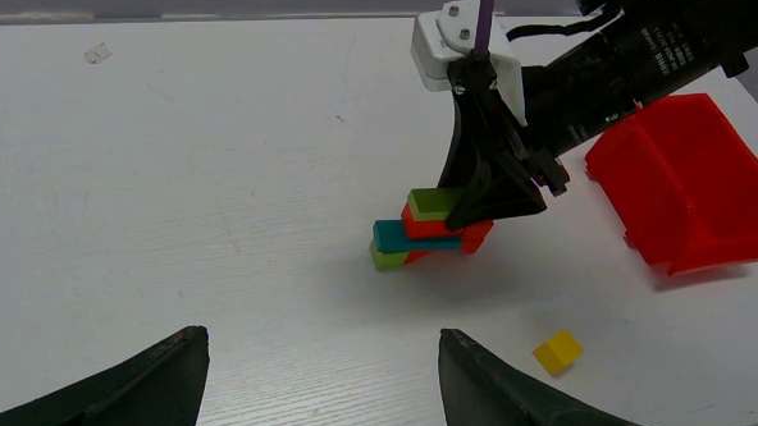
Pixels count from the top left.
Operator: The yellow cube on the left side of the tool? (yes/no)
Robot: No.
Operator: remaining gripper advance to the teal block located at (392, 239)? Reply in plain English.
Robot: The axial distance from the jaws to the teal block located at (392, 239) is 21.8 centimeters.
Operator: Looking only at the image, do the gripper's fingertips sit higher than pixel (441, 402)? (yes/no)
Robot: Yes.
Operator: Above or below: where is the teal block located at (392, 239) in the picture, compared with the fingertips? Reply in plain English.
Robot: In the picture, the teal block located at (392, 239) is above the fingertips.
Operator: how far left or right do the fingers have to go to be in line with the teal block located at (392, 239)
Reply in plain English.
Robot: Measured sideways from the fingers, the position of the teal block located at (392, 239) is 4.9 centimeters to the right.
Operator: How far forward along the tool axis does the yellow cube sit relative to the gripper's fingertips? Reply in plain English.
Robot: Moving straight along its axis, the tool tip reaches the level of the yellow cube after 13.8 centimeters.
